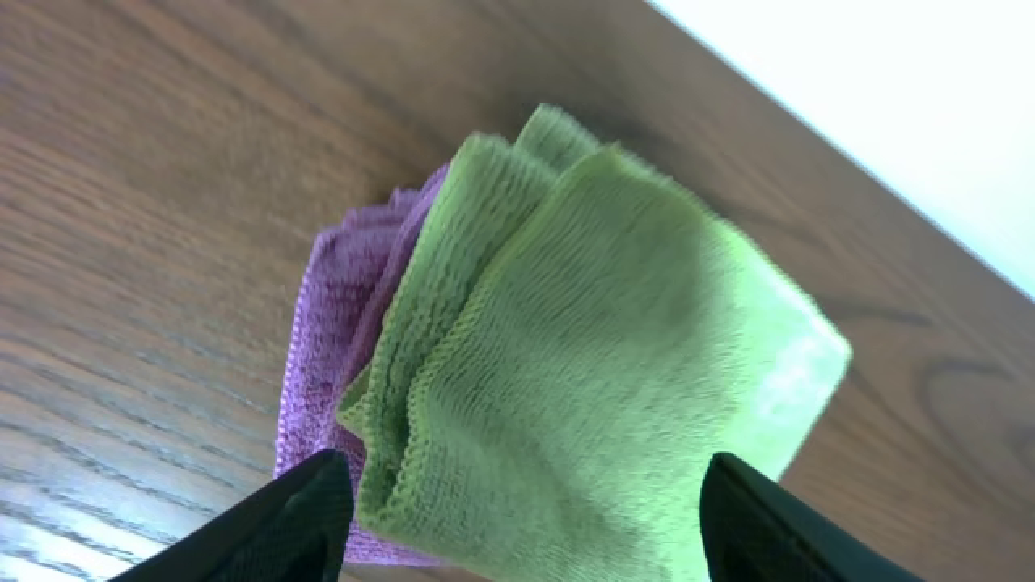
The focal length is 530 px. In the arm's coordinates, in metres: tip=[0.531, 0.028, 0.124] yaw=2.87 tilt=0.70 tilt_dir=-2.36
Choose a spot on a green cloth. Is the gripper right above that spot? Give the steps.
Green cloth: pixel (605, 348)
Where the gripper would land: (458, 447)
Error right in the image ≈ 0.045 m
Error up in the image ≈ 0.025 m
Image right, in the arm's axes = (cos(yaw), sin(yaw)) = (cos(2.87), sin(2.87)) = (-0.963, 0.268)
Image up, in the arm's axes = (-sin(yaw), cos(yaw)) = (-0.268, -0.963)
Move = error right × image right + error up × image up = 0.045 × (-0.963, 0.268) + 0.025 × (-0.268, -0.963) = (-0.050, -0.012) m
Goal = tip + move = (0.531, 0.028) + (-0.050, -0.012) = (0.481, 0.016) m
Length of the move = √((-0.050)² + (-0.012)²) = 0.051 m
Lined up (within 0.02 m)? 0.051 ≥ 0.02, so no
